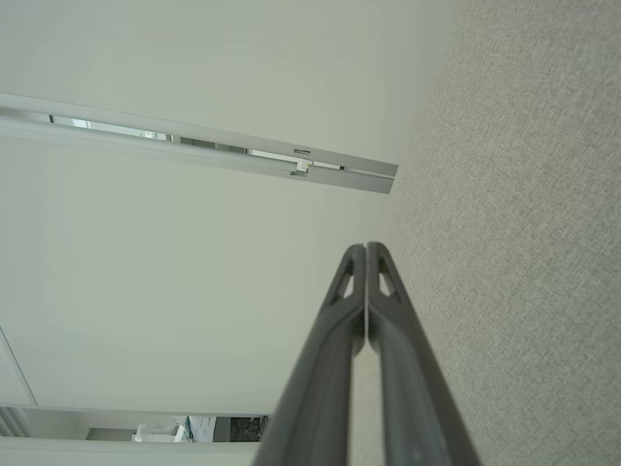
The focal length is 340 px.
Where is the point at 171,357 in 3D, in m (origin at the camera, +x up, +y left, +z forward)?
(-0.376, 0.415, 1.089)

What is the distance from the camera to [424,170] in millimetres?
347

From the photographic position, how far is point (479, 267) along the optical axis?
0.738 feet

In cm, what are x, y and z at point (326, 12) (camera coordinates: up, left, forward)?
(40.5, -2.8, 61.1)

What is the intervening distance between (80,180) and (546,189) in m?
0.862

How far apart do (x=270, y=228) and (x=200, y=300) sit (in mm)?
301

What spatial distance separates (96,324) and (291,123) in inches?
30.34

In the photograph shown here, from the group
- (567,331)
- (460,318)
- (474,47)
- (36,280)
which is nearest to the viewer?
(567,331)

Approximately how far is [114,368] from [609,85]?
1.292m

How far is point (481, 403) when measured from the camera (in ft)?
0.679

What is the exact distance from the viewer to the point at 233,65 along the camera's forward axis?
66.6 centimetres

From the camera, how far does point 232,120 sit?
72.5cm

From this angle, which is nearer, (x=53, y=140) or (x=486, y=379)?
(x=486, y=379)

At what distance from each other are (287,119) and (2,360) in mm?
1064

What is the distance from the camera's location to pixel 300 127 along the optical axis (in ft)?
2.400

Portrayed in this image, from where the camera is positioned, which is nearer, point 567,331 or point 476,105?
point 567,331

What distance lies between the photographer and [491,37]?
253mm

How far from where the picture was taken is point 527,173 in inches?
7.48

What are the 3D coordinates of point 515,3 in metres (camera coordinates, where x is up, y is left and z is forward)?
(0.171, -0.151, 0.227)

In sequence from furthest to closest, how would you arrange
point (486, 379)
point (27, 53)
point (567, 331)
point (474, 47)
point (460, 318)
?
point (27, 53), point (474, 47), point (460, 318), point (486, 379), point (567, 331)

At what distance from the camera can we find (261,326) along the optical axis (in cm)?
104.1

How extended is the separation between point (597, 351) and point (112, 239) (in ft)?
3.045

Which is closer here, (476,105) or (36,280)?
(476,105)
